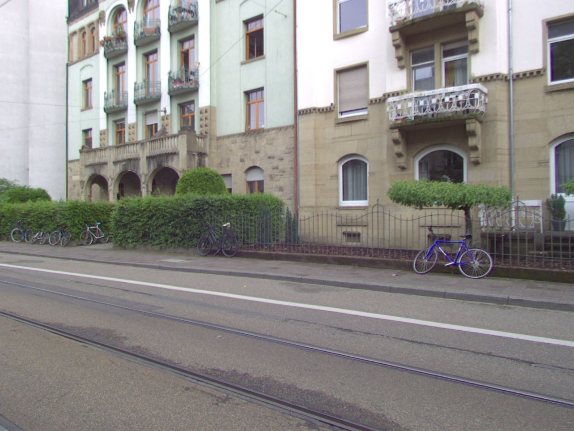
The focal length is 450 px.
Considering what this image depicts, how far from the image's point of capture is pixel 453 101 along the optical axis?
49.7 feet

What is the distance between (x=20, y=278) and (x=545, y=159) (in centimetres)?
1565

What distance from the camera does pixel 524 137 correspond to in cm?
1533

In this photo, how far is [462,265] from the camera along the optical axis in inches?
402

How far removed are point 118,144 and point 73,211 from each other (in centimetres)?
912

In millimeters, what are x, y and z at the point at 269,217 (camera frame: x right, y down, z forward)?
(-608, 65, 15422)

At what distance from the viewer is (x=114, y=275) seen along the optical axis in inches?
436

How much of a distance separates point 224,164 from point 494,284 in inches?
608

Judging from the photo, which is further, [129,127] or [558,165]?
[129,127]

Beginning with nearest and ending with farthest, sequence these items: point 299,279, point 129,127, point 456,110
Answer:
point 299,279, point 456,110, point 129,127

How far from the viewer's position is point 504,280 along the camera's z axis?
9730 mm

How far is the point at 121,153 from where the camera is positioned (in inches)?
941

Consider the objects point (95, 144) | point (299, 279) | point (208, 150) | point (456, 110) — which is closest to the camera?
point (299, 279)

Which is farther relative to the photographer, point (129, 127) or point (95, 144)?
point (95, 144)

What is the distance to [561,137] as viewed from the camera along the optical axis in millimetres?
14964

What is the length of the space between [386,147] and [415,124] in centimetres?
187

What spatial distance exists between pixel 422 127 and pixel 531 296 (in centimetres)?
912

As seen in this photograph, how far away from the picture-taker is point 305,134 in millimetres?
19532

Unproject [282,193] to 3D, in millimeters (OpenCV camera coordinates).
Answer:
(-252, -984, 20486)

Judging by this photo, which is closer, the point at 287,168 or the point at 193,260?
the point at 193,260

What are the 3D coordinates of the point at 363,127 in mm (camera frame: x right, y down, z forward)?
(3055, -3448, 18347)

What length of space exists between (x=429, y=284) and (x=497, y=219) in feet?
17.9

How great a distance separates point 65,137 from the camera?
36328 millimetres
